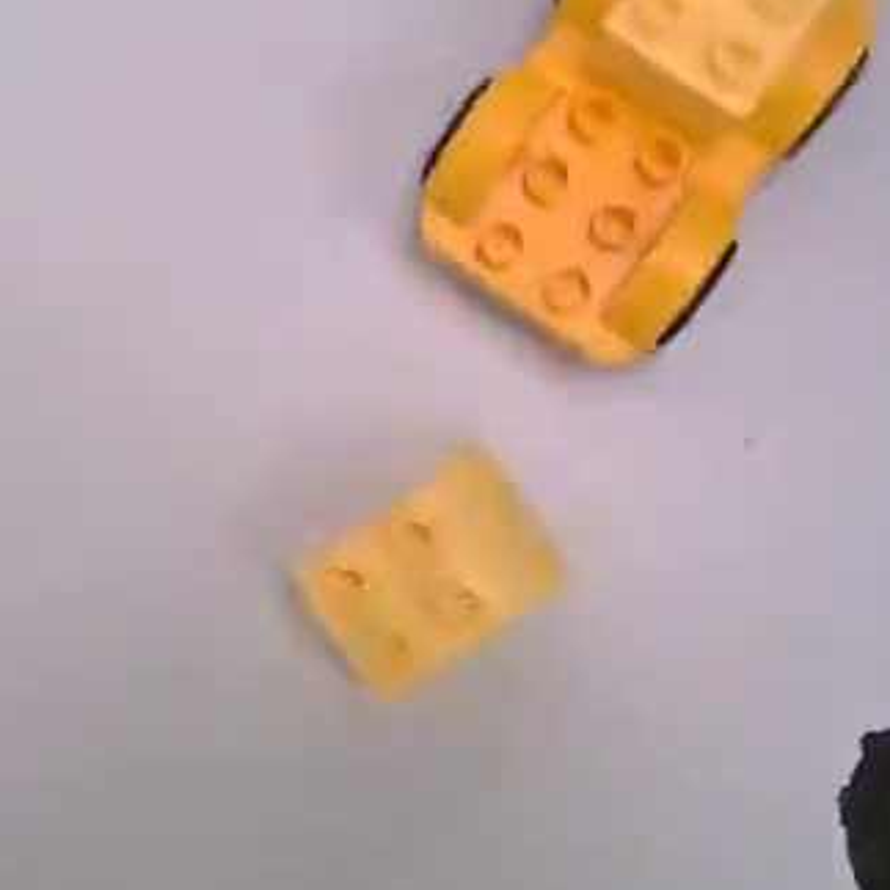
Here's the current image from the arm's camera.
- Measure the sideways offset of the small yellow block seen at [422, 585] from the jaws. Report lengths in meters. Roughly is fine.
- Looks like 0.02 m right.
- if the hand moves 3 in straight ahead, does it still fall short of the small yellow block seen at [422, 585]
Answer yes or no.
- Yes
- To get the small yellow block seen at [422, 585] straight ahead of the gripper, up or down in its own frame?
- It's down in the gripper's frame.
